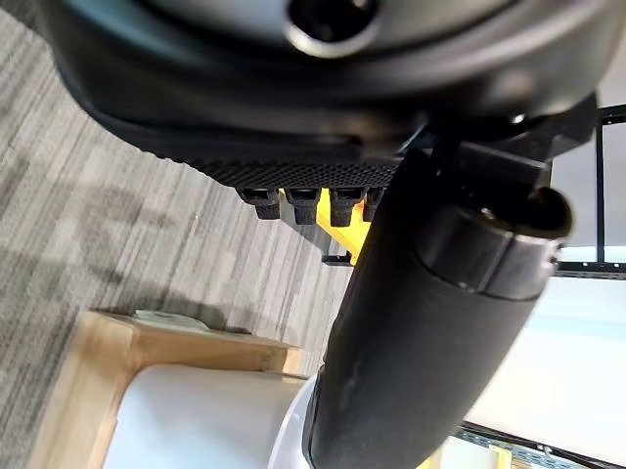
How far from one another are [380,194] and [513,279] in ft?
0.32

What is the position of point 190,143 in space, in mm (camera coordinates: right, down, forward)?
(-28, -21, 60)

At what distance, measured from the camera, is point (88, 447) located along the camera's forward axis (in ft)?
1.22

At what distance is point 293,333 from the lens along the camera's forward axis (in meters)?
0.94

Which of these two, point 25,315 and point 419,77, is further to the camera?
point 25,315

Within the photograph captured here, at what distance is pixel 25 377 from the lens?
1.431 feet

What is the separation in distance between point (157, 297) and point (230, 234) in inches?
8.34

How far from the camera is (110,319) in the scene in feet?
1.45

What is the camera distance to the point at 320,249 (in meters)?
1.03

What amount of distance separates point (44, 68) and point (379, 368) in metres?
0.65

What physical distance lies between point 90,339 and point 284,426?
15.39 inches

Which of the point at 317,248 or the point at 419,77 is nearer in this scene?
the point at 419,77

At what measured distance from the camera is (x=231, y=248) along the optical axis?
0.73m

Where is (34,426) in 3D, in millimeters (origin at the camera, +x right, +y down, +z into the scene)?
(-446, 276, 444)

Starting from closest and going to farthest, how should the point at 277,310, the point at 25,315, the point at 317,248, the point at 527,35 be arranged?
the point at 527,35, the point at 25,315, the point at 277,310, the point at 317,248

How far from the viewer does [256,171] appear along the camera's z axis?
0.09m

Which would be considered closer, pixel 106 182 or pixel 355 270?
pixel 355 270

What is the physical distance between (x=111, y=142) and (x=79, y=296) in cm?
26.8

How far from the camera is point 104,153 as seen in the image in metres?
0.51

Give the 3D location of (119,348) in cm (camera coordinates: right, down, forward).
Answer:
(-28.3, 14.0, 40.7)

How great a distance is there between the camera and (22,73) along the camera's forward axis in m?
0.42

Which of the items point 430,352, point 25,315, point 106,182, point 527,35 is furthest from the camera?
point 106,182

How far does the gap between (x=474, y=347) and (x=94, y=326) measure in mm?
561
